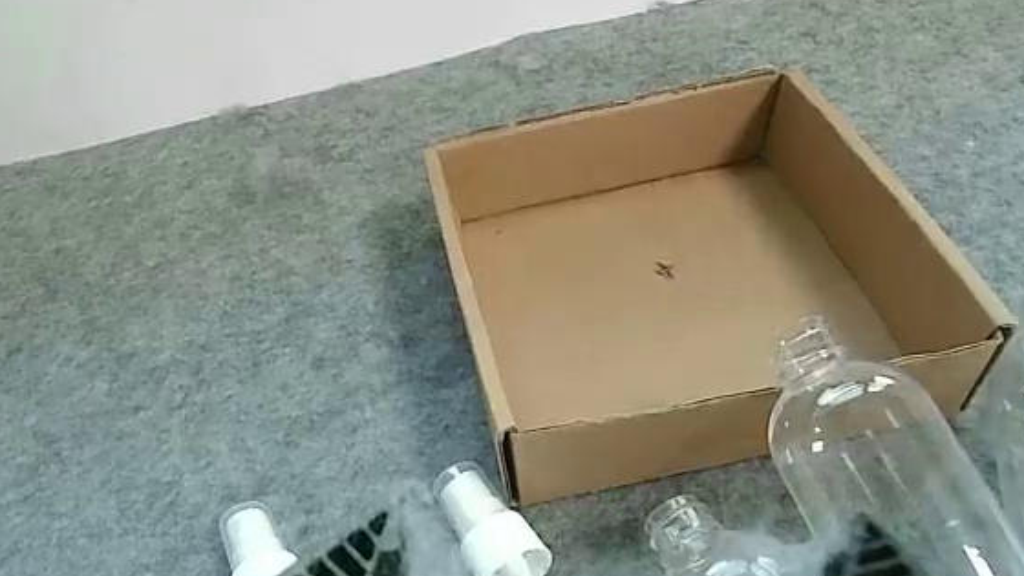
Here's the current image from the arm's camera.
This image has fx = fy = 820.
width (the cardboard box): 150 mm
depth to the cardboard box: 332 mm
